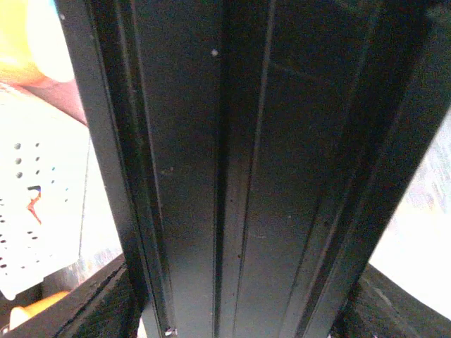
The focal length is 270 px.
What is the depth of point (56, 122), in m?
0.272
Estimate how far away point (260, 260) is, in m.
0.064
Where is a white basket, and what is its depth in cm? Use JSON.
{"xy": [43, 141], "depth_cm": 26.1}
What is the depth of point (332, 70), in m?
0.040
